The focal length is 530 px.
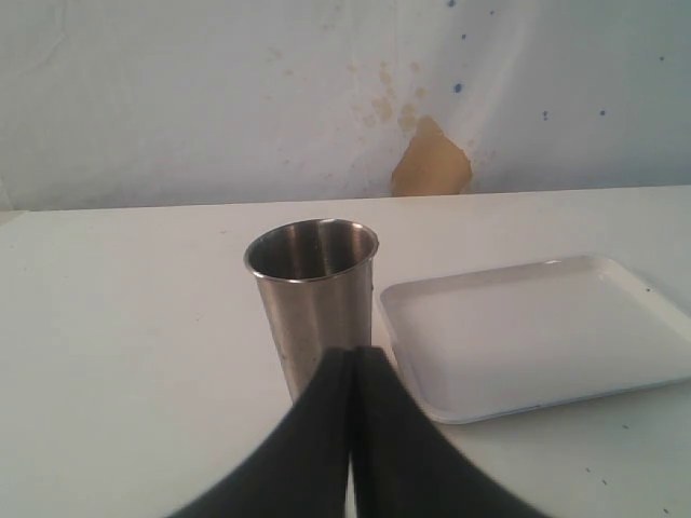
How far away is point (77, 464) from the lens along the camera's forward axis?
340 millimetres

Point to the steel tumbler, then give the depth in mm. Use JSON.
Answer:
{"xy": [312, 287], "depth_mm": 301}

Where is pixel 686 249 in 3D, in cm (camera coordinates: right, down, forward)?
(34.1, 1.5, 53.4)

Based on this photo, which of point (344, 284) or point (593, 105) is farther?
point (593, 105)

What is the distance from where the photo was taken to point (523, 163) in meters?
0.714

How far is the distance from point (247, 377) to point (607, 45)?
56.3cm

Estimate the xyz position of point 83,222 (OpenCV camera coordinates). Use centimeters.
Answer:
(-33.2, -1.6, 68.5)

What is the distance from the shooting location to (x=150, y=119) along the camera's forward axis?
696mm

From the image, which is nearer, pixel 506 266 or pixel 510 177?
pixel 506 266

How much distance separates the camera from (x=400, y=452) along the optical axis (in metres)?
0.075

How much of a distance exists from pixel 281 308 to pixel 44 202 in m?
0.591

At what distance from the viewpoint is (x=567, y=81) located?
66.0cm

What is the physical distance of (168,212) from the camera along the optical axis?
2.303ft

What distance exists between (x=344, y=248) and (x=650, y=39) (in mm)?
513

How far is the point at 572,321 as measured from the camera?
0.440 m

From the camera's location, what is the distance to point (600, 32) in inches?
24.95

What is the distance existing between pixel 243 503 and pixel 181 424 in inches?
13.14

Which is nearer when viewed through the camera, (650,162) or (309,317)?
(309,317)
